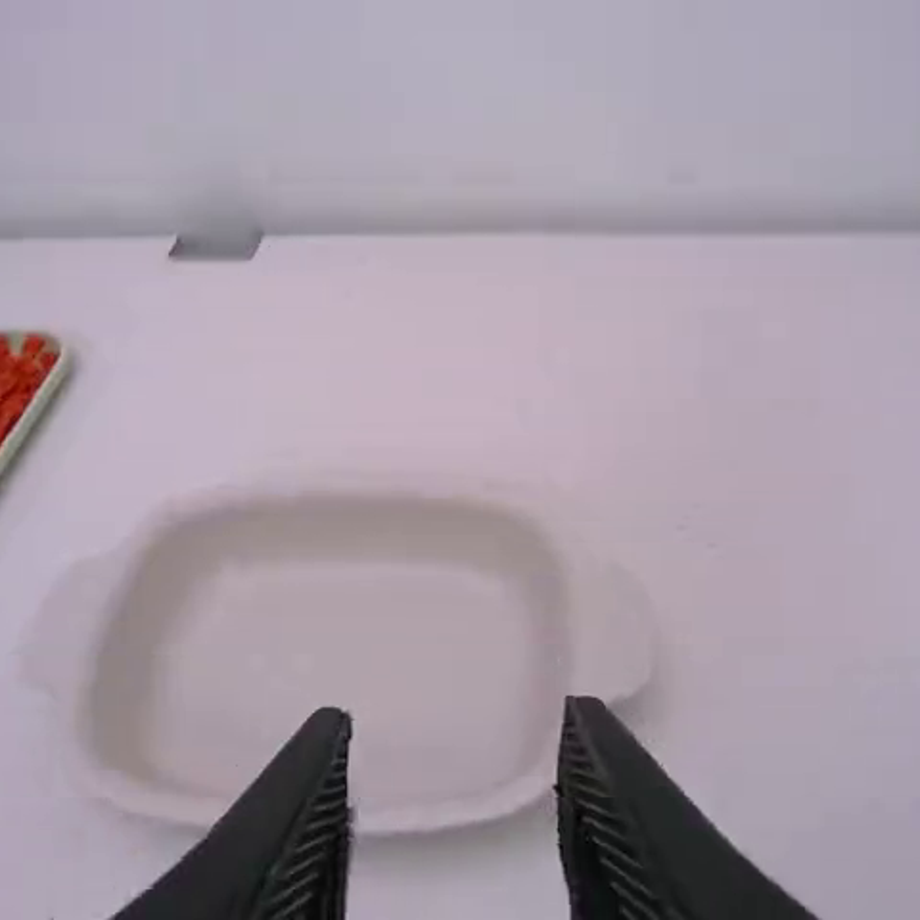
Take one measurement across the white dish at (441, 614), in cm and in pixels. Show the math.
True span ≈ 23.7 cm
Edge pixels: (29, 658), (648, 658)
Span in the image = 648 - 29 = 619 px
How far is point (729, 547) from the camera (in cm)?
34.7
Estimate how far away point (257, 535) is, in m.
0.34
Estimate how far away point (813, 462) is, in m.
0.38
